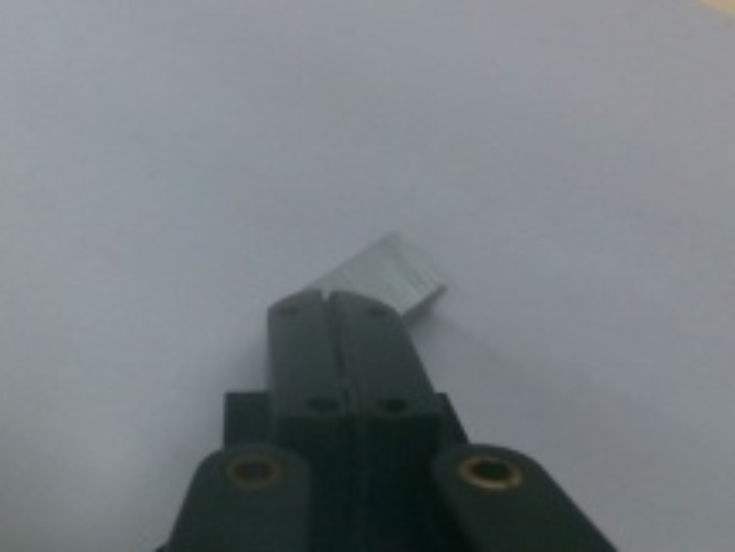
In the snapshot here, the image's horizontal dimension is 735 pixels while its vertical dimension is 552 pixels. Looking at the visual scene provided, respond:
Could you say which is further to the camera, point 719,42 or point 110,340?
point 719,42

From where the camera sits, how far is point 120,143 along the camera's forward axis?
128 millimetres

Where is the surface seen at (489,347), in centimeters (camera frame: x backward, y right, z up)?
(-12.5, 2.0, -1.2)

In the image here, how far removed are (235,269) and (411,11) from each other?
74 millimetres

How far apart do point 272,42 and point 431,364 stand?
0.239 ft

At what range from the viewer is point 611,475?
0.390 ft

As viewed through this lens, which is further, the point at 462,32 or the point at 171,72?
the point at 462,32

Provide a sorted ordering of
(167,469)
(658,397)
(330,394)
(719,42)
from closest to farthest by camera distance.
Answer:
(330,394) → (167,469) → (658,397) → (719,42)

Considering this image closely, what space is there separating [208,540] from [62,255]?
7.2 centimetres

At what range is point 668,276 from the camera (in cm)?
14.1

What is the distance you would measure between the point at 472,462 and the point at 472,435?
4.6 centimetres

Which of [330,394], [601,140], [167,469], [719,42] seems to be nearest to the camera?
[330,394]

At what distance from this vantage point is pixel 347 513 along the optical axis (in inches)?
2.94

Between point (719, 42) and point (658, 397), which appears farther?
point (719, 42)

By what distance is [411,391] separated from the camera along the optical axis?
0.080 m

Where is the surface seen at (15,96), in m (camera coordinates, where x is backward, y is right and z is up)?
(-0.128, -0.064, 0.033)

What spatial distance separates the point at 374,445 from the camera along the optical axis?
75mm

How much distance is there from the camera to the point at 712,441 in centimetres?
12.6

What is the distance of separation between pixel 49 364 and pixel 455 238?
0.072m

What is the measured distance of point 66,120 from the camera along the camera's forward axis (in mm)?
128

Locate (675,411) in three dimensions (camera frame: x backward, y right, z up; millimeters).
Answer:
(-127, 49, -22)

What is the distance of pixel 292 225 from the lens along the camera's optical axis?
128 mm
